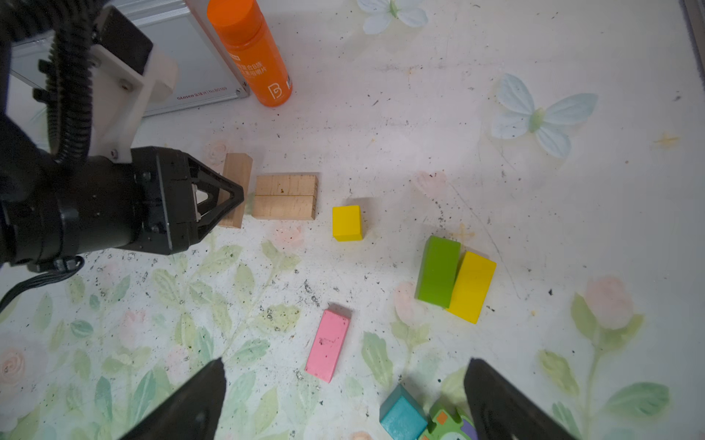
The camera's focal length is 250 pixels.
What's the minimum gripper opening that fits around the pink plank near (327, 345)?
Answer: 2.8 centimetres wide.
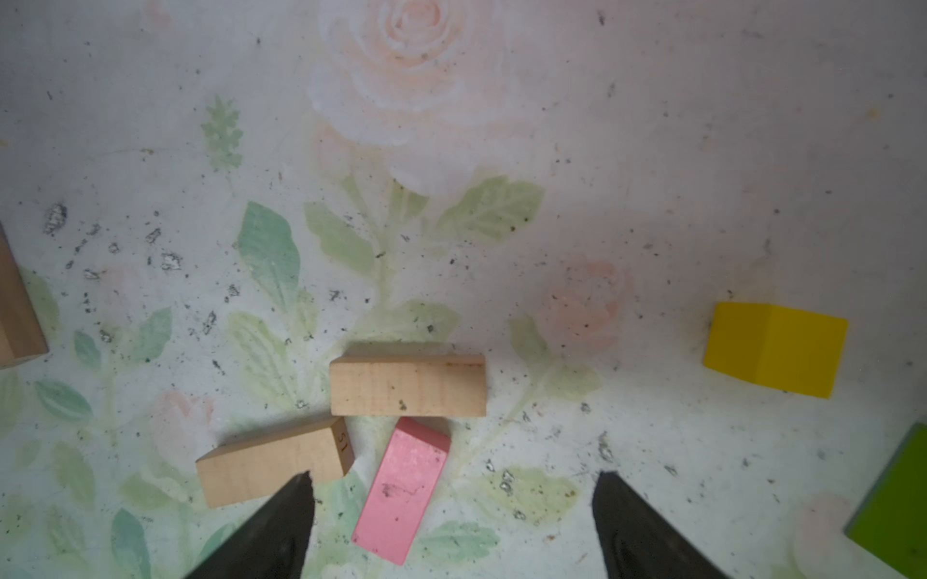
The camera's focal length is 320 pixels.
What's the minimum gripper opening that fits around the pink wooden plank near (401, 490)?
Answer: 2.9 centimetres wide.
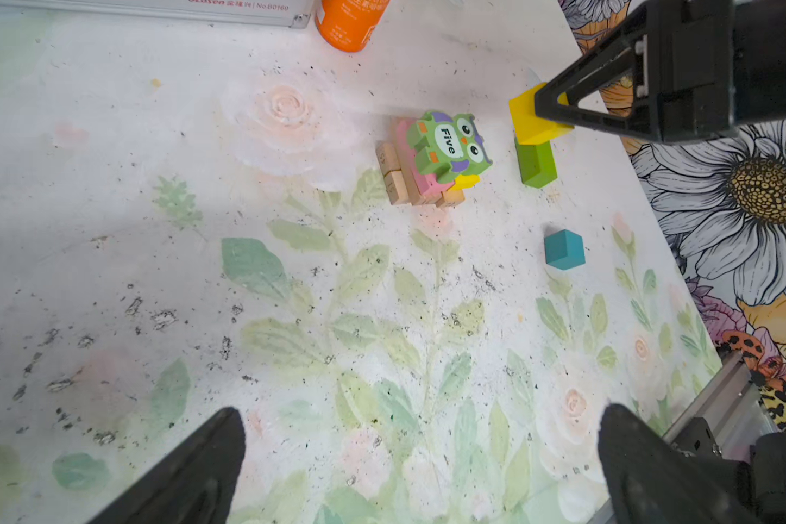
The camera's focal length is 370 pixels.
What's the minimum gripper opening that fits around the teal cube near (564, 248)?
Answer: 4.1 centimetres wide.
